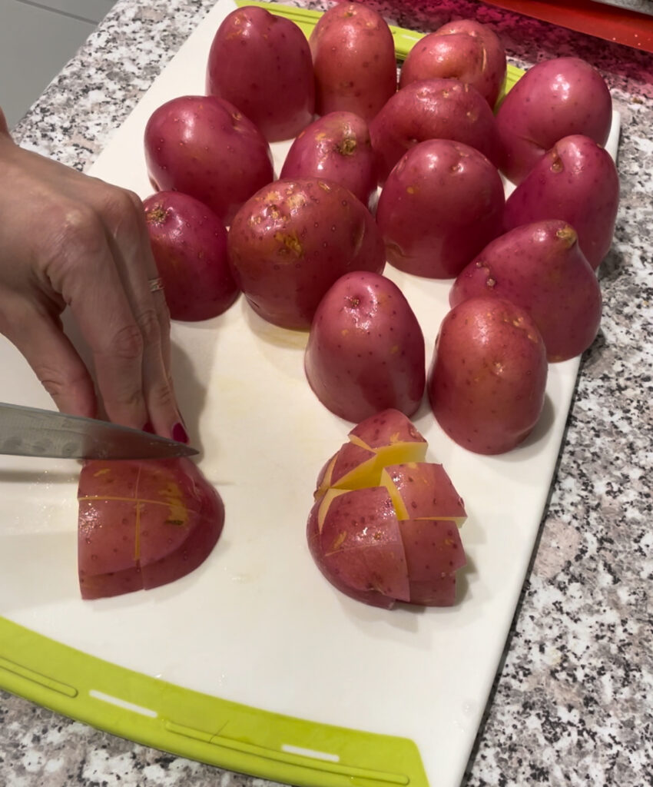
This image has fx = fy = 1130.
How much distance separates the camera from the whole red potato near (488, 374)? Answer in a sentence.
It's about 43.6 centimetres away.
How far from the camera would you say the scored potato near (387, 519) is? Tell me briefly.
40.5 centimetres.
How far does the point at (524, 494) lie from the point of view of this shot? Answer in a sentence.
The depth is 45.1 centimetres.
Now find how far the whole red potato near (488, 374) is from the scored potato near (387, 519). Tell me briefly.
Straight line: 7.3 centimetres.
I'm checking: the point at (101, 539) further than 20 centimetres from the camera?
Yes.
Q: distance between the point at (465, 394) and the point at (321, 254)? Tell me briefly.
Close to 8.3 centimetres.
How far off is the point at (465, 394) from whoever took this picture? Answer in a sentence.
The camera is 44.4 centimetres from the point at (465, 394).
